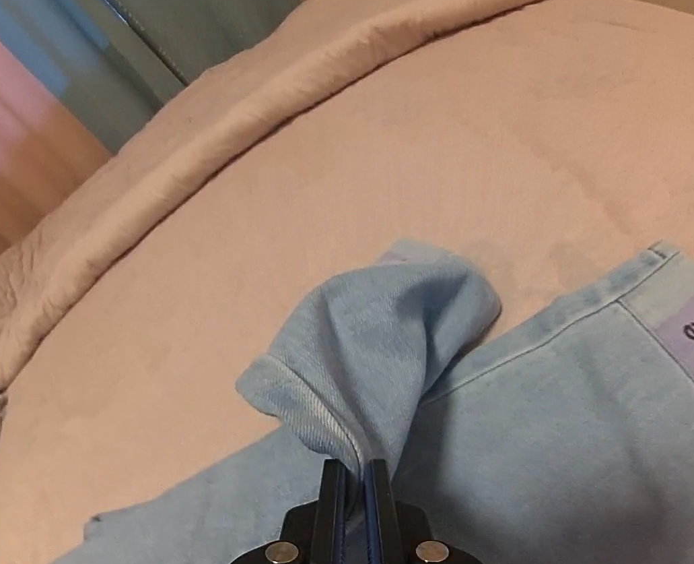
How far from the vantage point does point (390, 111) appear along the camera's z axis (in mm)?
408

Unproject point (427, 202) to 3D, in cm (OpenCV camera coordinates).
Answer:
(5.2, -5.3, 27.0)

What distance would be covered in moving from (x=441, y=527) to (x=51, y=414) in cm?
53.4

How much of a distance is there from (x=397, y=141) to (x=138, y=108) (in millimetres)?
1210

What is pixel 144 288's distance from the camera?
1.556 ft

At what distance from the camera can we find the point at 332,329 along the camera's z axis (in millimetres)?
139

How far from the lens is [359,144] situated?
39.1 cm

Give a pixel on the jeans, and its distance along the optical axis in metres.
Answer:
(377, 335), 0.136 metres

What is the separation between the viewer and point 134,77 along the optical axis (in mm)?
1136

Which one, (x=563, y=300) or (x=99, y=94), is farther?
(x=99, y=94)

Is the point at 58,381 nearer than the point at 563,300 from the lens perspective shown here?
No

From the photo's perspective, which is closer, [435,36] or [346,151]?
[346,151]

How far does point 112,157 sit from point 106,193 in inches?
22.25

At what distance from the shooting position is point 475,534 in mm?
121

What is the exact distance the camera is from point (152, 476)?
248 mm

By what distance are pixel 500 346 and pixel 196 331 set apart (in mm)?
256

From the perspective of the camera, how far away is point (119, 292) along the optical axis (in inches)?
21.05

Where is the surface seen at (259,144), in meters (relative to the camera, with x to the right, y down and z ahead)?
(-0.123, -0.200, 0.570)
